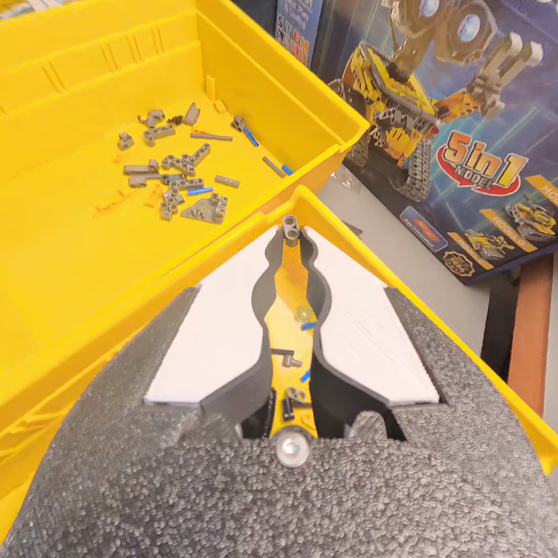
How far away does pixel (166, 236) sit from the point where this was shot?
10.6 in
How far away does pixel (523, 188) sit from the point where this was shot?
7.4 in
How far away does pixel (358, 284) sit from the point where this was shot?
3.8 in
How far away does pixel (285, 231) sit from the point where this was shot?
5.2 in
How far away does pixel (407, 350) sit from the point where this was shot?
2.9 in
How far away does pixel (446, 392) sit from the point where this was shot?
2.6 in
